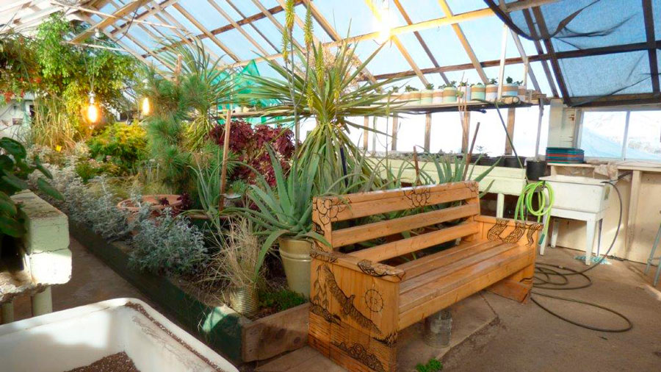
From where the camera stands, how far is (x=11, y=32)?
7.25 feet

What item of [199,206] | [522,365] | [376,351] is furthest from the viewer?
[199,206]

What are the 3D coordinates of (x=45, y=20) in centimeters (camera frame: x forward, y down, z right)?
(828, -342, -589)

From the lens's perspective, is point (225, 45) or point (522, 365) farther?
point (225, 45)

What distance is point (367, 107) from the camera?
9.77 ft

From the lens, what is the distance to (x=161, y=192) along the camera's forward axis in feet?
12.5

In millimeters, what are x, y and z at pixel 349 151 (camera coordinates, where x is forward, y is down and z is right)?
(3031, -264, 147)

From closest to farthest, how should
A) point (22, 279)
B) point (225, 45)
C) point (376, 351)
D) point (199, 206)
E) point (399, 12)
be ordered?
1. point (22, 279)
2. point (376, 351)
3. point (199, 206)
4. point (399, 12)
5. point (225, 45)

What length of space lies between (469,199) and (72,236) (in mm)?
3869

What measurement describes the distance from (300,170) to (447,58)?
480 cm

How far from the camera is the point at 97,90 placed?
27.5ft

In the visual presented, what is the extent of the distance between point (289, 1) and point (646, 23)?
11.6ft

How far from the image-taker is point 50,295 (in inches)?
47.1

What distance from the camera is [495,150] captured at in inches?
242

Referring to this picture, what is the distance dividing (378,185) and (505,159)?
250cm

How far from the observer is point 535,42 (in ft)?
16.9

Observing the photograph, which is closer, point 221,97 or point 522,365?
point 522,365

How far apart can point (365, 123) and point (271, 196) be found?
595 cm

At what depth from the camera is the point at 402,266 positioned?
7.73 feet

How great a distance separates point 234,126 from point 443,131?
14.3 feet

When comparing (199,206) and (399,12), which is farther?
(399,12)

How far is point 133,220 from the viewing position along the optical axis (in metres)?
2.97

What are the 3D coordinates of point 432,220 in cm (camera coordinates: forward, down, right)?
(258, 22, 65)
